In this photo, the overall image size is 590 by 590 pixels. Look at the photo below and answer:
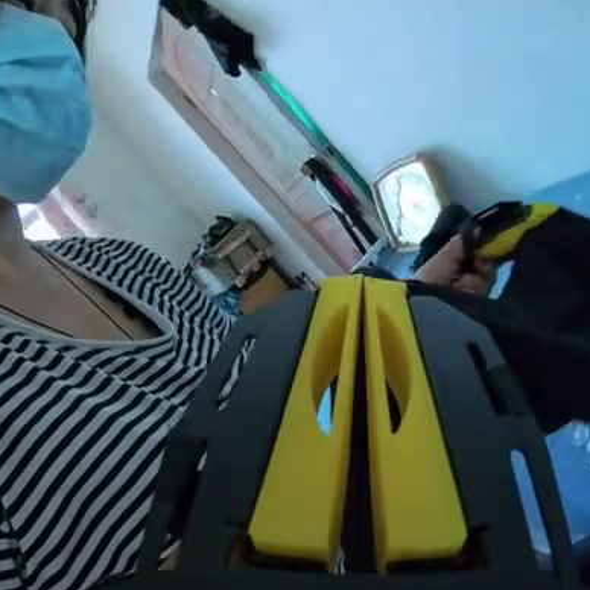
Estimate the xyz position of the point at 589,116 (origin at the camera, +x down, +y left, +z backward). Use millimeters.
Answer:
(-601, -957, -1120)

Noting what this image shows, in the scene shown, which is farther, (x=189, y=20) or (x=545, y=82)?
(x=189, y=20)

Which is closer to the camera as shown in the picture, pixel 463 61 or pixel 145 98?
pixel 463 61

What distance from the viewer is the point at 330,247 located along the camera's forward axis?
3.289 m

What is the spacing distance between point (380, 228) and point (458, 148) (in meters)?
0.762

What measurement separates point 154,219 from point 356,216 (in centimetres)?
257.3

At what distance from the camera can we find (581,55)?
3.282 ft

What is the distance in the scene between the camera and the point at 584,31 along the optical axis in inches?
37.07

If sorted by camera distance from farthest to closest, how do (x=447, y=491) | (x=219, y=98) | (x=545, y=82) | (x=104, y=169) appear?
(x=104, y=169) → (x=219, y=98) → (x=545, y=82) → (x=447, y=491)

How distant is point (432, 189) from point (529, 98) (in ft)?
2.026

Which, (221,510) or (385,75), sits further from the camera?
(385,75)

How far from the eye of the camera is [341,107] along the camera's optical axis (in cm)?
194.9

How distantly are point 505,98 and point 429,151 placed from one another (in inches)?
19.25

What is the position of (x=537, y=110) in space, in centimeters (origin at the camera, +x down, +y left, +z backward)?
(-65.5, -83.2, -125.3)

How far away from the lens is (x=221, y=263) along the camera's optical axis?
11.522 ft

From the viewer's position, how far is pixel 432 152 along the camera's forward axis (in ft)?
5.791

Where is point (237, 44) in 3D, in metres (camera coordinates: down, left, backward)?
(-1.263, 0.323, -1.968)

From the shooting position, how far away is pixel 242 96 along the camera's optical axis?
241.9 cm

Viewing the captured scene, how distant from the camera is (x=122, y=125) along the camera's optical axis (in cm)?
402.9

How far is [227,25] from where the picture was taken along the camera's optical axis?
1974 millimetres

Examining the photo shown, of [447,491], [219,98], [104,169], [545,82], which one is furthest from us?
[104,169]

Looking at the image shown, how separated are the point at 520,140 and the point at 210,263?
8.666ft

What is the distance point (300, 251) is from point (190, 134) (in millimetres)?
1283
